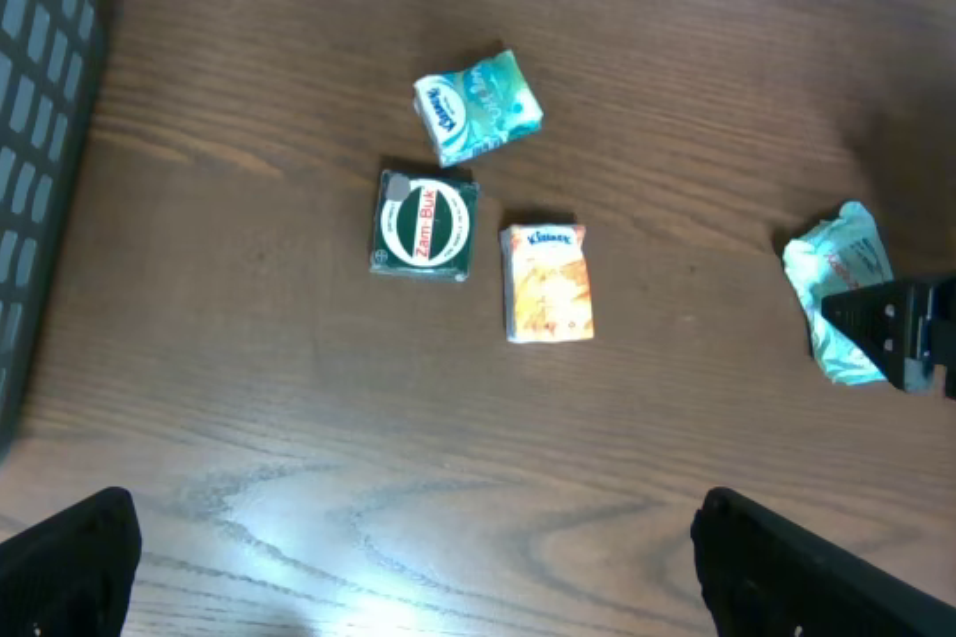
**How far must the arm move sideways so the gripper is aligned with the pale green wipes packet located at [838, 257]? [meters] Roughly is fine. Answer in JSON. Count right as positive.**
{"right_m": 0.29}

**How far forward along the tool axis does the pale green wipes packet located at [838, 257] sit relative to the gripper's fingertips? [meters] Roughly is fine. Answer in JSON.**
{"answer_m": 0.30}

